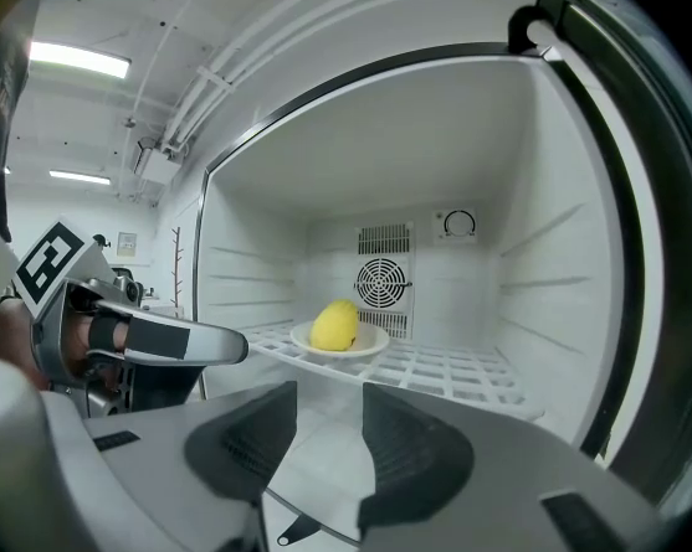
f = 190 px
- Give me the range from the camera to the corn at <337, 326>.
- I'd say 19.1 cm.
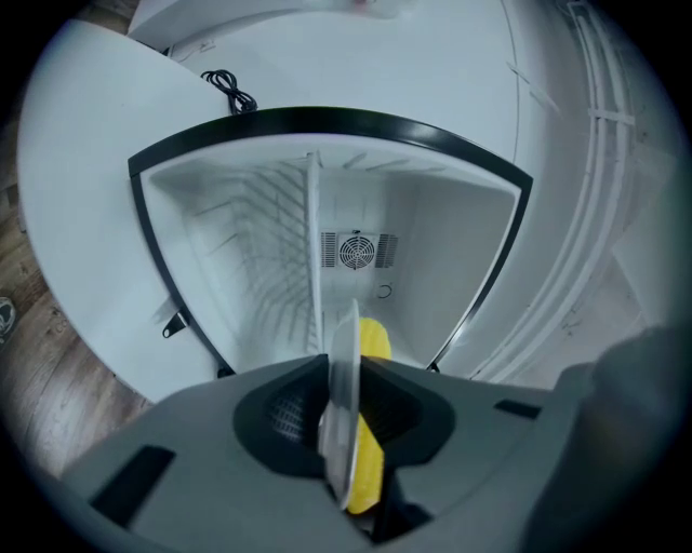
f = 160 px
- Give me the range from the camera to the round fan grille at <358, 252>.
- I'd say 37.4 cm.
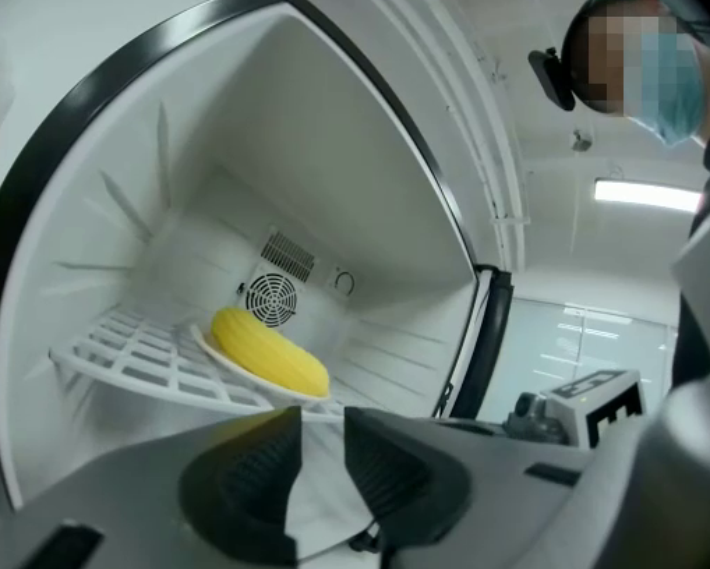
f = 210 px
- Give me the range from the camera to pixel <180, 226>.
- I'd say 20.7 cm.
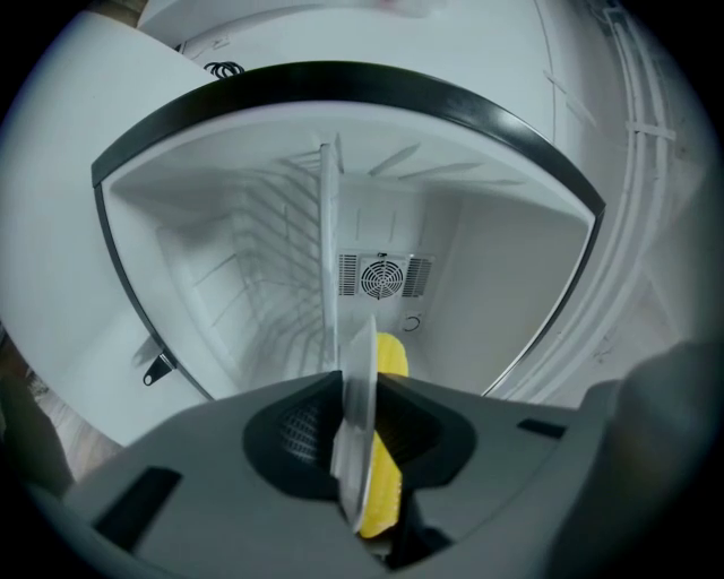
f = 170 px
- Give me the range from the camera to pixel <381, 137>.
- I'd say 6.6 cm.
